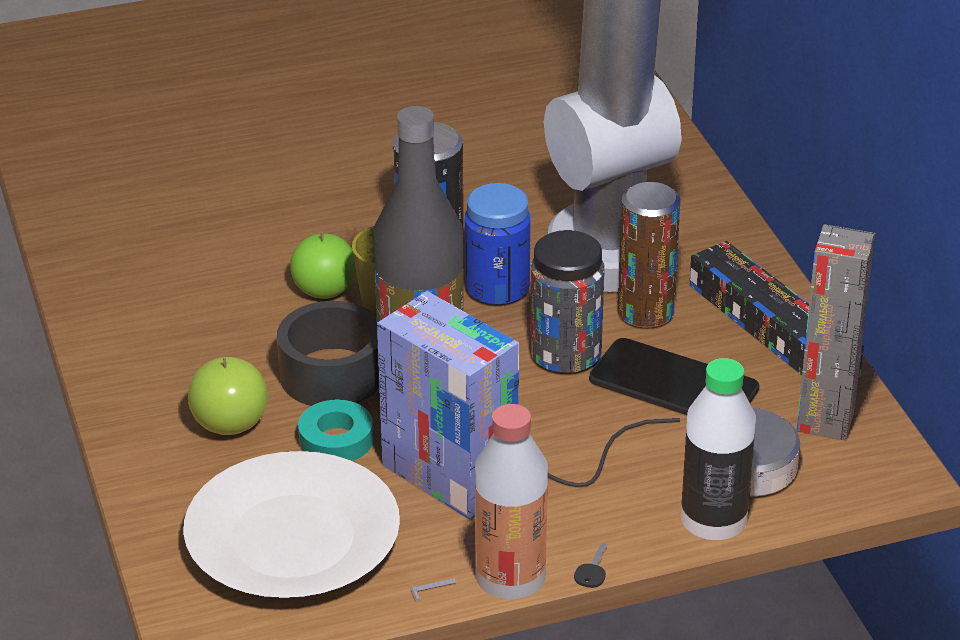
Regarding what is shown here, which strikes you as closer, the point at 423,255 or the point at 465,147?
the point at 423,255

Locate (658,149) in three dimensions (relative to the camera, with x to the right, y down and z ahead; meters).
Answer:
(0.164, -0.157, 2.206)

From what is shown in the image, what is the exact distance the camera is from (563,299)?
6.949 ft

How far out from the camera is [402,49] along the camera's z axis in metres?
2.626

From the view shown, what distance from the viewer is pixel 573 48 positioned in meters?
2.626

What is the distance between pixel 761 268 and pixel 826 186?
48.7 centimetres

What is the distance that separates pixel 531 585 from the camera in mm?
1943

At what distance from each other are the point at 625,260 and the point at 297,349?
0.310 meters

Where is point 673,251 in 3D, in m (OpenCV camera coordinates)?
(0.176, -0.062, 2.183)

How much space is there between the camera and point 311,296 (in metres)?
2.270

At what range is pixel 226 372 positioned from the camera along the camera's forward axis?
2077 millimetres

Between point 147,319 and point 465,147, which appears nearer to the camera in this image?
point 147,319

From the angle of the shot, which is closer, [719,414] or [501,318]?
[719,414]

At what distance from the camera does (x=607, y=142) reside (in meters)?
2.175

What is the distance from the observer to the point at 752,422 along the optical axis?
1943mm

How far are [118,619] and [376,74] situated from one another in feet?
2.467

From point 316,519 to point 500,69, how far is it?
742 millimetres
